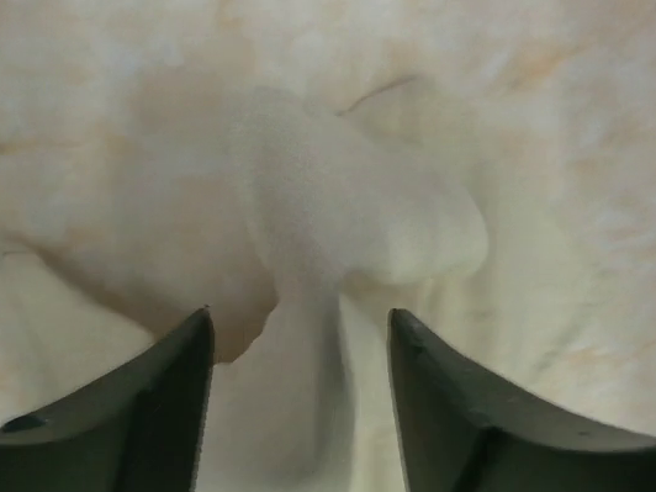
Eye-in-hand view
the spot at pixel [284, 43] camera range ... 31.7 centimetres
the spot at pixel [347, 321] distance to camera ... 32.1 centimetres
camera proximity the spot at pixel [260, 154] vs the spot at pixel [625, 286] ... the spot at pixel [260, 154]
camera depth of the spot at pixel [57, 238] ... 29.1 centimetres
